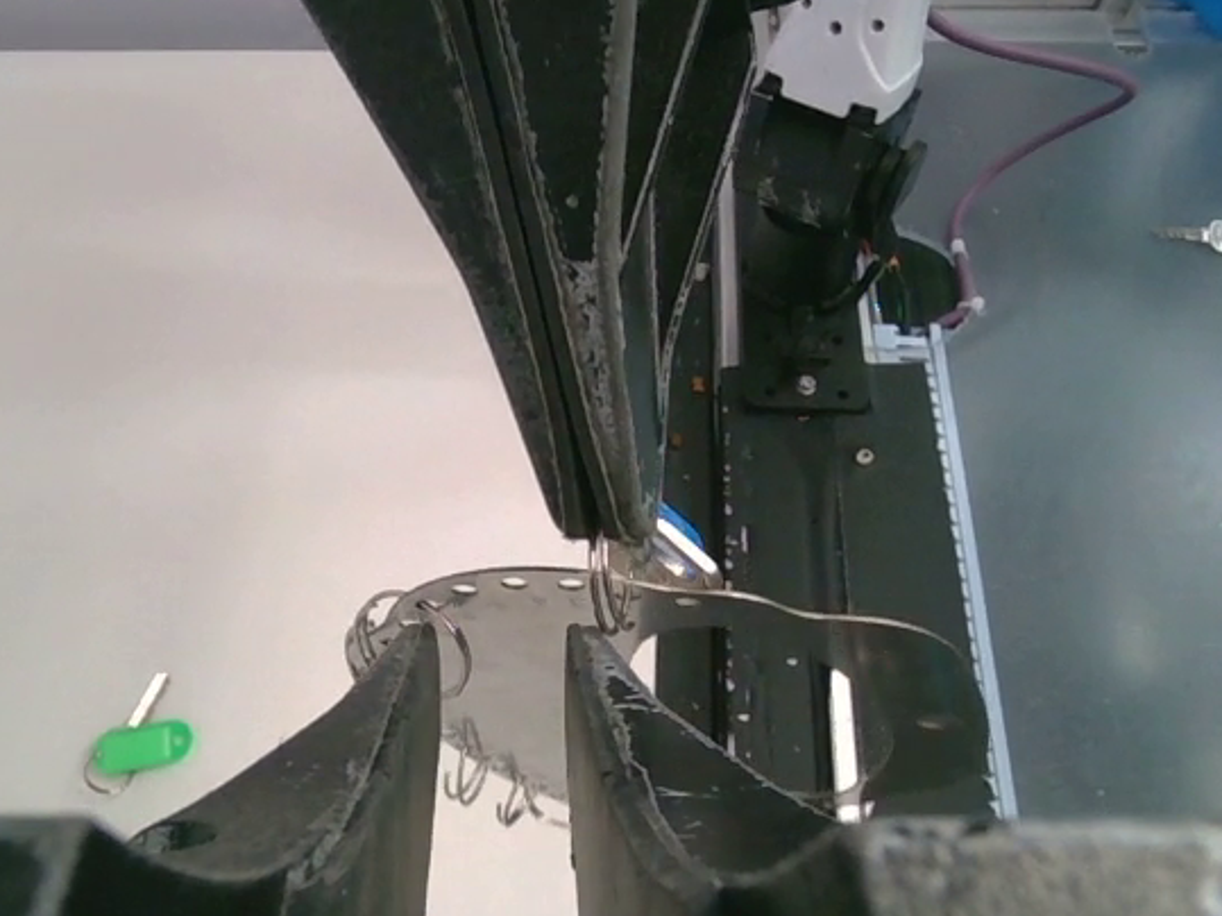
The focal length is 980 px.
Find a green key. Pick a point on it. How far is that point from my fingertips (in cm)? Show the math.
Where the fingertips would meet: at (500, 644), depth ~ 14.9 cm
Green key: at (134, 749), depth ~ 47.1 cm
Forward = object depth - fingertip depth = 47.1 - 14.9 = 32.2 cm
Right of the fingertips ~ -18.1 cm
Down from the fingertips ~ 9.0 cm
Distance = sqrt(forward**2 + right**2 + down**2) = sqrt(32.2**2 + (-18.1)**2 + 9.0**2) = 38.0 cm
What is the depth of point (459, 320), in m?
0.611
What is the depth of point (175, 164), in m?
0.705
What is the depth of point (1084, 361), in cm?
56.2
